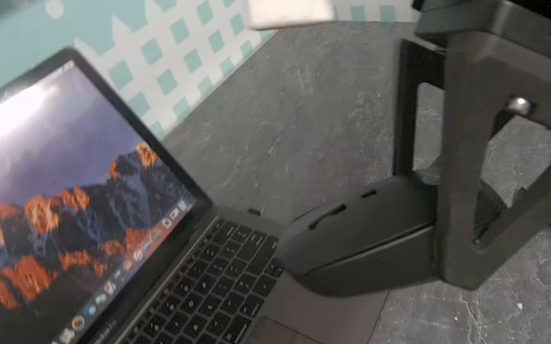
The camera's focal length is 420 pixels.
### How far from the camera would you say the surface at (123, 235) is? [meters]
It's about 0.409m away.

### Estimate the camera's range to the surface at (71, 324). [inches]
Depth: 14.7in.

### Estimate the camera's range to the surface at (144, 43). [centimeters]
Roughly 62.1cm from the viewpoint.

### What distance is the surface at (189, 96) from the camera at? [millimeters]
The surface at (189, 96) sits about 700mm away.

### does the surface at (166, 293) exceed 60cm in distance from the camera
No

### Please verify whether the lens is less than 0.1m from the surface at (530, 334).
No

